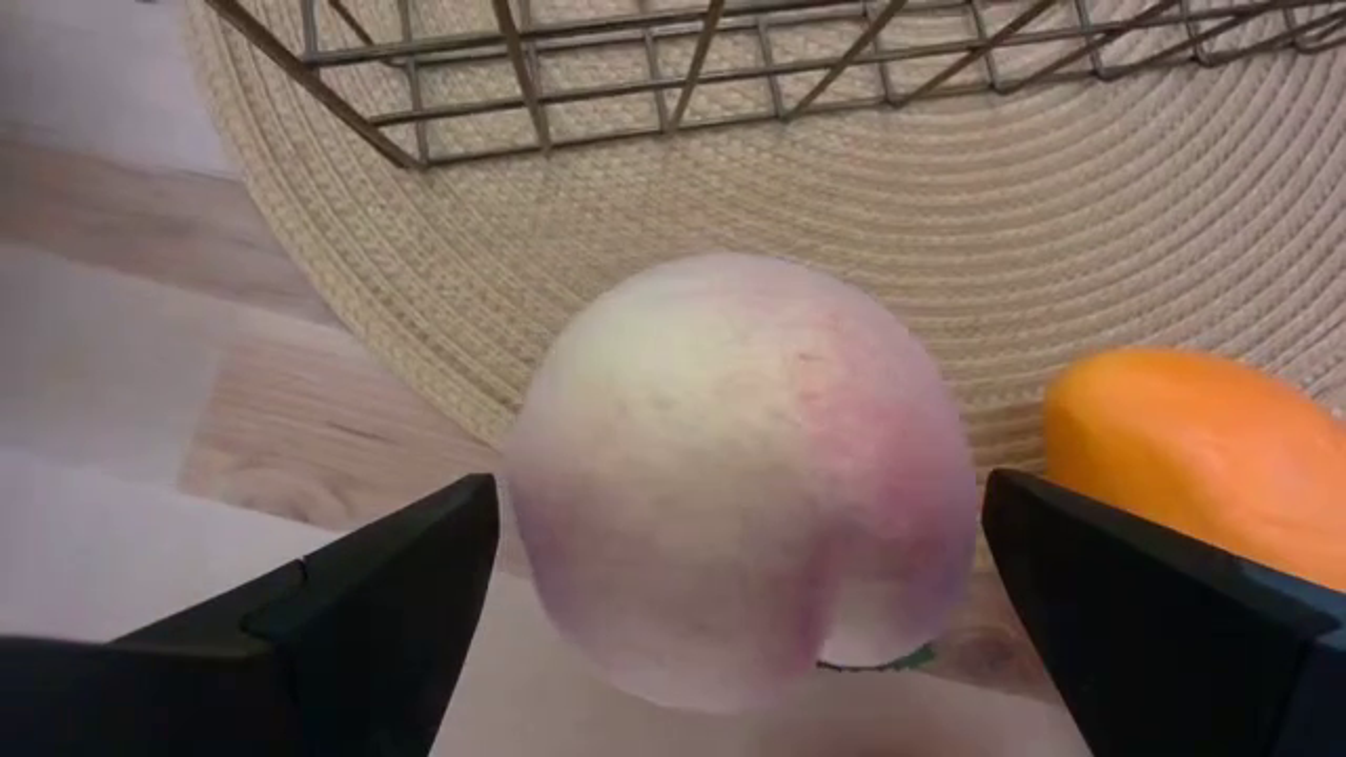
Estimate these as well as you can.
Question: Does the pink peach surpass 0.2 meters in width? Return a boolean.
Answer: False

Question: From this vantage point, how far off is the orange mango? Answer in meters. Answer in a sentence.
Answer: From the lens, the orange mango is about 0.114 meters away.

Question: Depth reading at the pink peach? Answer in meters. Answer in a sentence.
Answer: Judging by eye, the pink peach is 0.096 meters from the camera.

